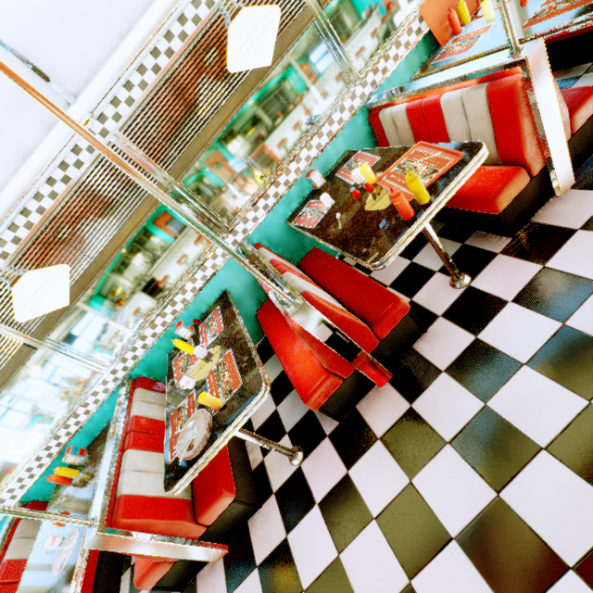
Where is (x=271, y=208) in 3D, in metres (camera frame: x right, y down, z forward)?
(-0.26, -0.93, 3.14)

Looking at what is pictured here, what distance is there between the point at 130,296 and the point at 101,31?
2.13 metres

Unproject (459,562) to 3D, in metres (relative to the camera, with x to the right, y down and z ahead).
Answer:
(0.83, 1.35, 1.51)

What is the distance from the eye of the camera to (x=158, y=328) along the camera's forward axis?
10.6ft

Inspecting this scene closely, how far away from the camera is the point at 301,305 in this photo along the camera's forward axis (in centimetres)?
178

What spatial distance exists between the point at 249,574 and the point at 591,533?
2156 millimetres

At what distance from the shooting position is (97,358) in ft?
10.3

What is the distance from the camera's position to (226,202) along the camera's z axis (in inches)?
119

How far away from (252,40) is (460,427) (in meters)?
2.53

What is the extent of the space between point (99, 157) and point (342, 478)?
3.18 meters

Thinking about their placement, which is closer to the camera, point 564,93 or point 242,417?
point 242,417

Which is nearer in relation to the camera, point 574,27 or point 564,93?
point 574,27

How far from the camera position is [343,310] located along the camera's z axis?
82.6 inches

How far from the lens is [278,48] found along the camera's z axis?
8.56ft

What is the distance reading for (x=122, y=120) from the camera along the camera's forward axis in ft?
7.98

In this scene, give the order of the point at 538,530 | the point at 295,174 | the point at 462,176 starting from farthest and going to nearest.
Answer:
the point at 295,174
the point at 462,176
the point at 538,530

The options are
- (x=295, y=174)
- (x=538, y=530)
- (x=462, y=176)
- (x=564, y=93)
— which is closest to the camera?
(x=538, y=530)

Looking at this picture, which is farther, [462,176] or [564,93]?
[564,93]

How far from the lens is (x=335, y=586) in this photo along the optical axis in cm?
181

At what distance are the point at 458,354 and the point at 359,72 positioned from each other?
2847mm

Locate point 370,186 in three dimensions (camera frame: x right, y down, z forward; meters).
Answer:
(0.57, -0.85, 2.31)

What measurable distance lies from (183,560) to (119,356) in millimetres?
1967

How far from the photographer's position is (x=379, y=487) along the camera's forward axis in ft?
6.42
